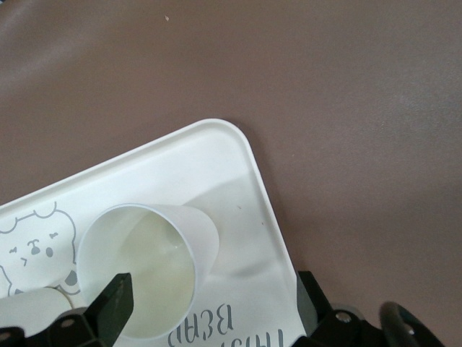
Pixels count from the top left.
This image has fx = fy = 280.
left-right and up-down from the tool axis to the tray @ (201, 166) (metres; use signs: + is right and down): [-0.015, -0.058]
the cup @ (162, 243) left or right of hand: left
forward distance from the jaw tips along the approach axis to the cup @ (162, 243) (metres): 0.067
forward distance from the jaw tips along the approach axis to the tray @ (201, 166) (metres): 0.078
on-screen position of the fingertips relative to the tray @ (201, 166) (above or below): below
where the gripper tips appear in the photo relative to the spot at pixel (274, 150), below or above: below
